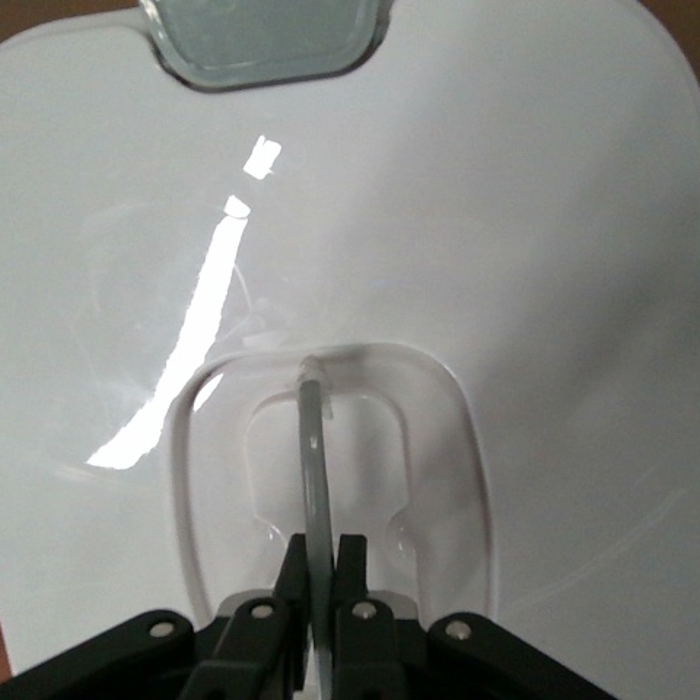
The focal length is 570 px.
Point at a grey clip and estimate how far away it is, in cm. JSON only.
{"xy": [263, 35], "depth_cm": 16.3}
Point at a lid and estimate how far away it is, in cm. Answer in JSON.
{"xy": [474, 219], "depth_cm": 17.6}
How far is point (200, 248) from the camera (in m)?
0.18
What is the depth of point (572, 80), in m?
0.17
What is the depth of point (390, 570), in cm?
19.7
